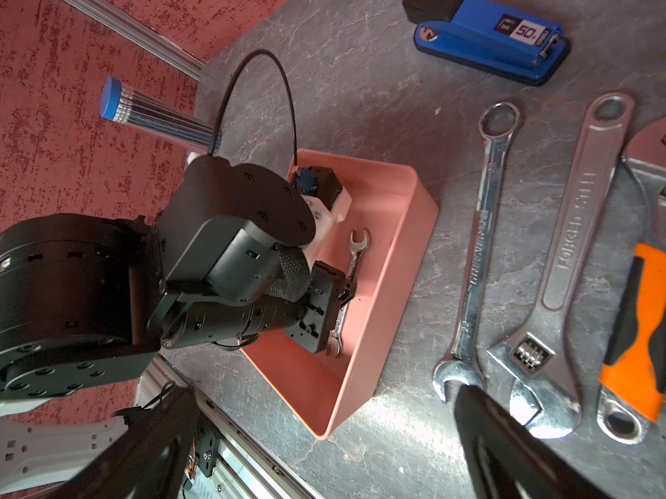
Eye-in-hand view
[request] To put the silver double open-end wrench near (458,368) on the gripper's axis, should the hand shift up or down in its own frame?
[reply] down
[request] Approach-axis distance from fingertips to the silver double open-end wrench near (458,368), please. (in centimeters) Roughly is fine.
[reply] about 12 centimeters
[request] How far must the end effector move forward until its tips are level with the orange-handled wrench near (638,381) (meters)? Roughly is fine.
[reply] about 0.06 meters
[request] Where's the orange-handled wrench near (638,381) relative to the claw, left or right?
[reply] right
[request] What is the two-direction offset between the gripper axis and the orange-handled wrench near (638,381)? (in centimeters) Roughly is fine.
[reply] right by 20 centimeters, then down by 6 centimeters
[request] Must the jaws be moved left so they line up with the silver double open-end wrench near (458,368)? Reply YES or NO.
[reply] NO
